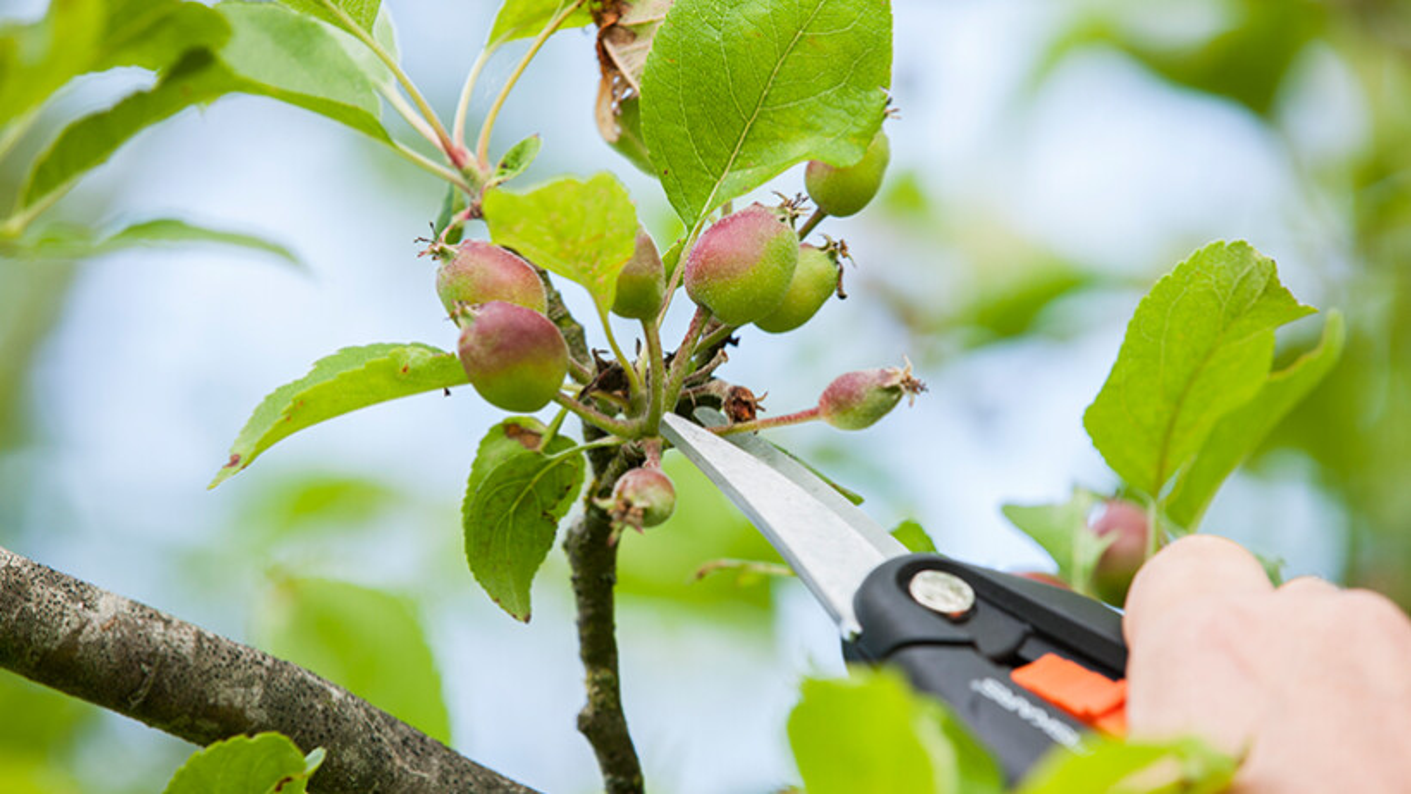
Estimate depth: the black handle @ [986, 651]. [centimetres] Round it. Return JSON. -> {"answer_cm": 32}
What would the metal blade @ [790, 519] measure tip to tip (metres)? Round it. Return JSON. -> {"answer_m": 0.05}
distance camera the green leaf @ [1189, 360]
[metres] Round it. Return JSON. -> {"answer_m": 0.40}
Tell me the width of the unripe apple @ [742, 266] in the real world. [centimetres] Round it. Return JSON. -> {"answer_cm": 2}
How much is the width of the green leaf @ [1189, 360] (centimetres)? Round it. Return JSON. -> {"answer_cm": 3}
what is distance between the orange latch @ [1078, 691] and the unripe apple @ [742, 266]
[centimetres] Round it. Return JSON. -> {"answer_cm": 10}
